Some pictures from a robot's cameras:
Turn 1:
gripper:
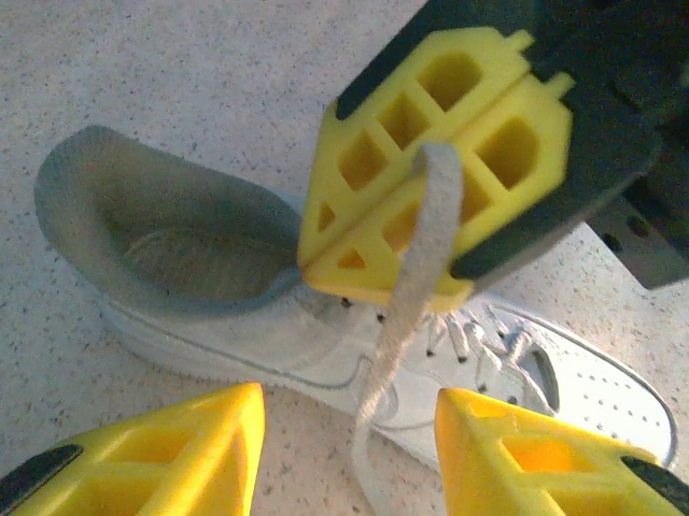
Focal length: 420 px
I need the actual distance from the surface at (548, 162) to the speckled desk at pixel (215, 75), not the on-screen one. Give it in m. roughly 0.313 metres
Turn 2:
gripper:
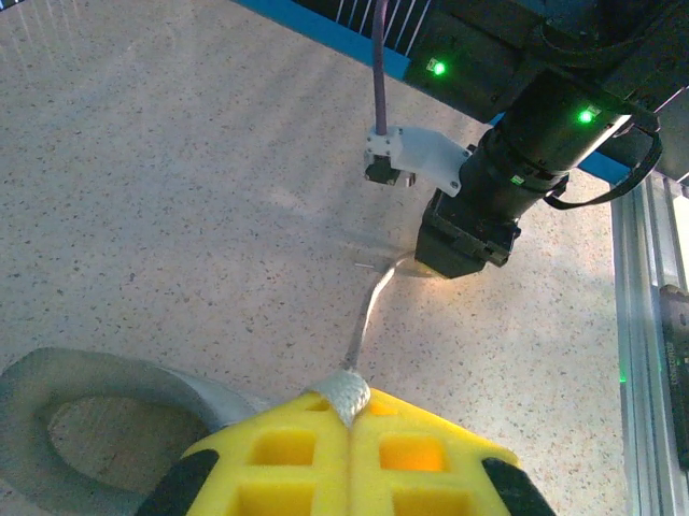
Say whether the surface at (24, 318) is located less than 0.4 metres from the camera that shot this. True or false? true
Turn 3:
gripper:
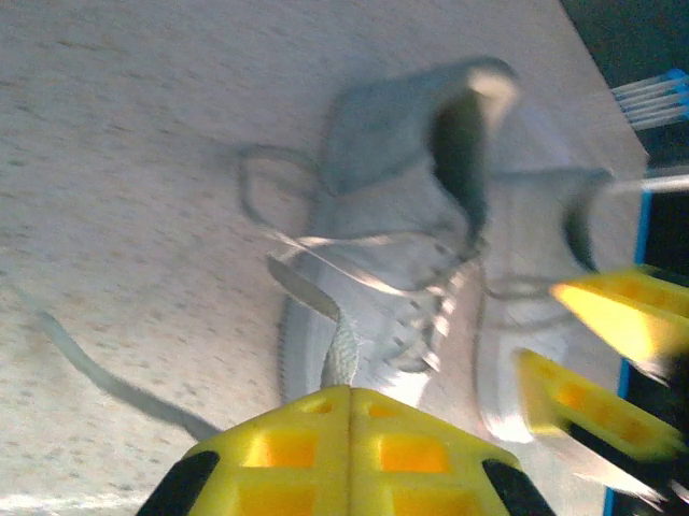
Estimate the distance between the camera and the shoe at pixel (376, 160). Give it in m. roughly 0.260 metres
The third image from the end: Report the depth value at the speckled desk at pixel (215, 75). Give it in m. roughly 0.326 metres
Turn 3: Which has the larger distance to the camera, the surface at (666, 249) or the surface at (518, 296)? the surface at (666, 249)
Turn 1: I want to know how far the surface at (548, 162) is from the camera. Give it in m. roughly 0.073 metres
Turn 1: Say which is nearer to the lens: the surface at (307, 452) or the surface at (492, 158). the surface at (492, 158)
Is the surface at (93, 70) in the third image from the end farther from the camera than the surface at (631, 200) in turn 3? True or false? false
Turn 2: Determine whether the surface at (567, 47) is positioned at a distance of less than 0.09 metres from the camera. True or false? false
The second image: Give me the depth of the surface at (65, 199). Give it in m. roughly 0.333 metres
